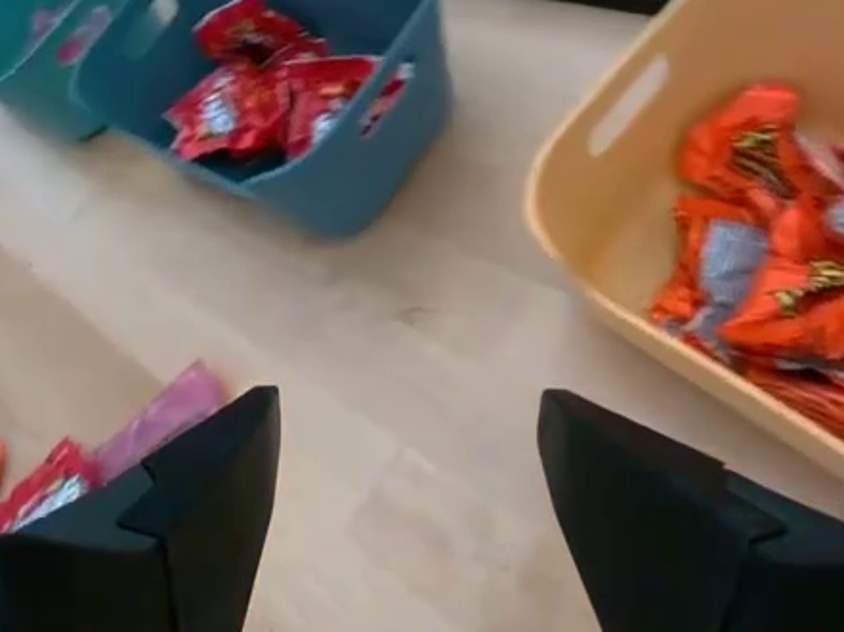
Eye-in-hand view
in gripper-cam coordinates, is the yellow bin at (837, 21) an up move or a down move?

Up.

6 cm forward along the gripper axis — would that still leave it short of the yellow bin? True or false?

True.

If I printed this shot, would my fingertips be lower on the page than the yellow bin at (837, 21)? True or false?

True.

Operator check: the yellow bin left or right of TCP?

Right.

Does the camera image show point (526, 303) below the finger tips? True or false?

False.

